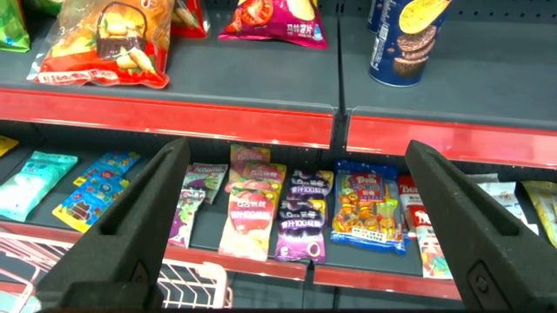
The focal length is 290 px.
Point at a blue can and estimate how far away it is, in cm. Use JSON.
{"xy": [411, 23], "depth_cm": 31.3}
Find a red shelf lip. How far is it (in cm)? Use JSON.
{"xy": [287, 127], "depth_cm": 33.4}
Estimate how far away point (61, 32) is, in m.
0.392
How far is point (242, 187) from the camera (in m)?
0.709
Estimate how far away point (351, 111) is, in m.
0.329
